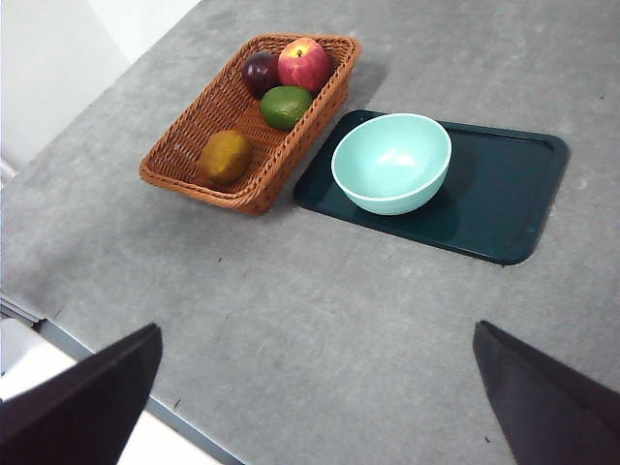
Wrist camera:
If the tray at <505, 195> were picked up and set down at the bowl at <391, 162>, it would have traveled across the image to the left.
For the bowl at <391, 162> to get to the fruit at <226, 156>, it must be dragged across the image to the left.
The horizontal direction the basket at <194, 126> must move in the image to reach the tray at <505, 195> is right.
